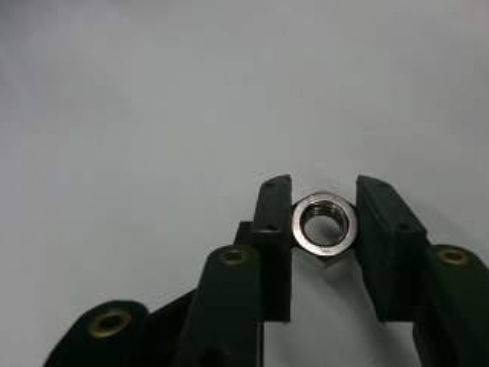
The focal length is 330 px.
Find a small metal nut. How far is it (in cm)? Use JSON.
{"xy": [324, 204], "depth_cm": 9.3}
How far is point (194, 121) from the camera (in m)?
0.151
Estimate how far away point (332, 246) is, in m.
0.087
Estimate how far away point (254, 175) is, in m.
0.133
